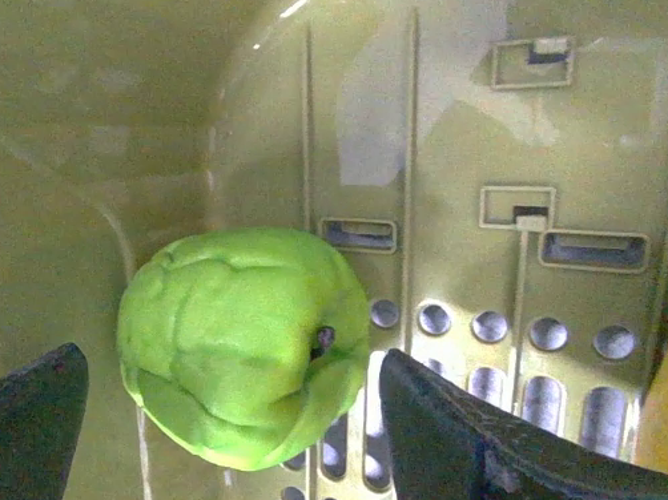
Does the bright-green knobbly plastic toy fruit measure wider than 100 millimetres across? No
